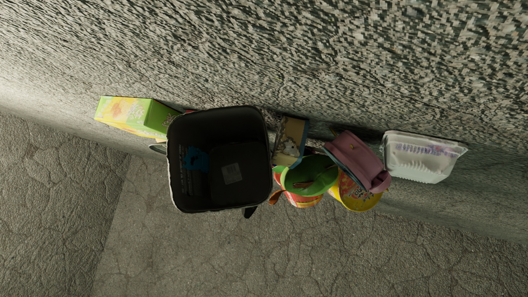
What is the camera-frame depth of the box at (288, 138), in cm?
79.4
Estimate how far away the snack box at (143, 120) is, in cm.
99.4
